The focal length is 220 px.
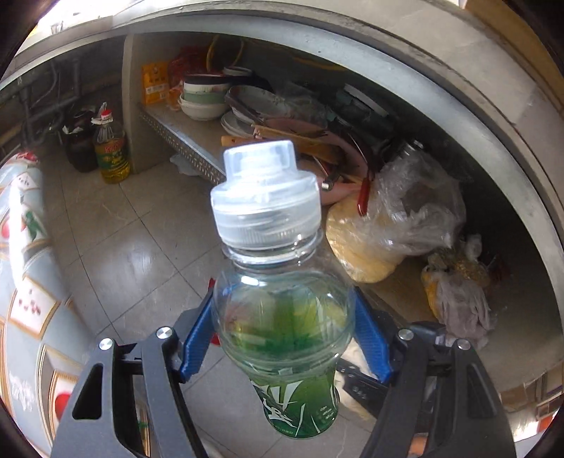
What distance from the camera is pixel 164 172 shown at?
0.88 m

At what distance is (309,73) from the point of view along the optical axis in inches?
22.71

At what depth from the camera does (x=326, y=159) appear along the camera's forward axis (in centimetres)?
42.5

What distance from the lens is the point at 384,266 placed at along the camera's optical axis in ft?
1.25

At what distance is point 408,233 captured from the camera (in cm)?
28.8

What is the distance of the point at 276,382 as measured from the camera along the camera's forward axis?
0.09 m

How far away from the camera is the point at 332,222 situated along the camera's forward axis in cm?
41.6

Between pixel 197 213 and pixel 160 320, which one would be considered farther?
pixel 197 213

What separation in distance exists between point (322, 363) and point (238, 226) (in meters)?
0.07

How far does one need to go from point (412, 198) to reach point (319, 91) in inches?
18.87

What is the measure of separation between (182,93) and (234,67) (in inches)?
15.42

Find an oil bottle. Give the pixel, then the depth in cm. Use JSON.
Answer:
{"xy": [111, 155], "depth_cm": 64.4}

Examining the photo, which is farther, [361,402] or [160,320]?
[160,320]

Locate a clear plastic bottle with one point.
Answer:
(279,282)

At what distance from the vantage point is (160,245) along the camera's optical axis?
0.68 metres

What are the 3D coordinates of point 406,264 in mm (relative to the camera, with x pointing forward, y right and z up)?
(455, 296, -63)

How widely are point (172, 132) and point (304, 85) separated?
424 mm

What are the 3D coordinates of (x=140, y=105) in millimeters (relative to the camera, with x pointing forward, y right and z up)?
(564, -527, 493)

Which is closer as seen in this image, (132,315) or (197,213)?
(132,315)
